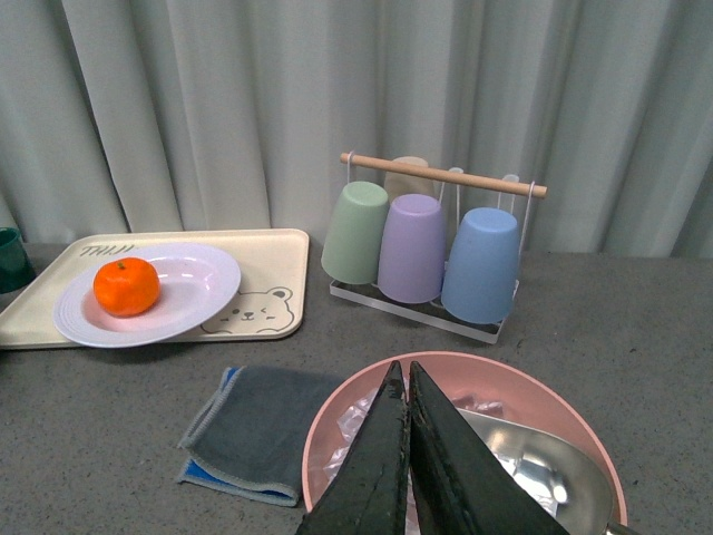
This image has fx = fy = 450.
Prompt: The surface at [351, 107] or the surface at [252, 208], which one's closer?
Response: Closer: the surface at [351, 107]

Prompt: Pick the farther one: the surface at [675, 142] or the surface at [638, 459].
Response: The farther one is the surface at [675, 142].

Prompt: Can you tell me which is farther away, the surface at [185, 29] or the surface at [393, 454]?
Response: The farther one is the surface at [185, 29].

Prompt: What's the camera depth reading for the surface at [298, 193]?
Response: Its depth is about 0.702 m.

